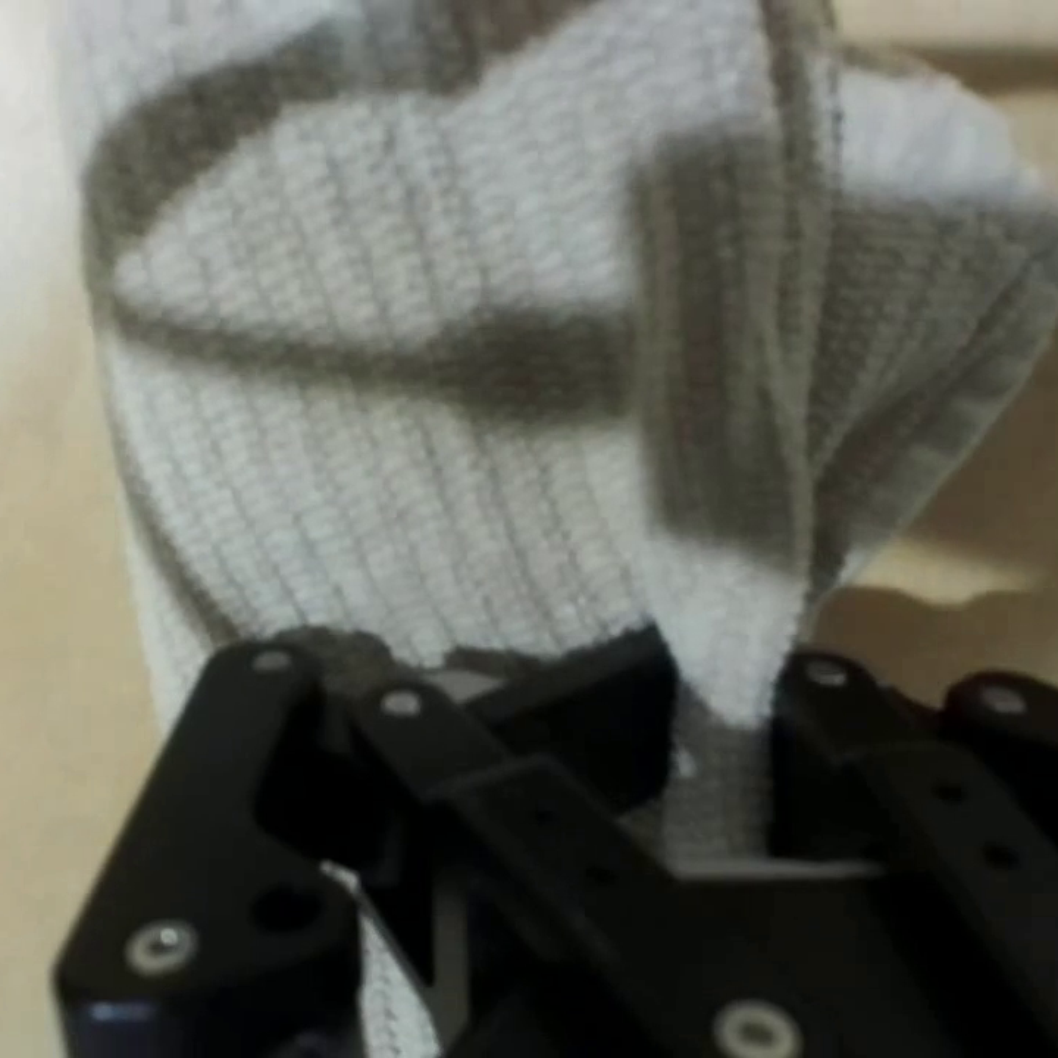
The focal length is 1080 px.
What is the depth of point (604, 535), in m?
0.143
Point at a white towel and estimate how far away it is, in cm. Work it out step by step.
Position in the image: (585, 276)
Edge pixels: (115, 429), (983, 429)
Apparent size = 983 − 115 = 868 px
True size ≈ 12.0 cm
Depth = focal length × true size ÷ apparent size = 1080 × 12.0 ÷ 868 = 14.9 cm
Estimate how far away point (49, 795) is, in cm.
17.9
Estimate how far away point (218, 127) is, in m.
0.142
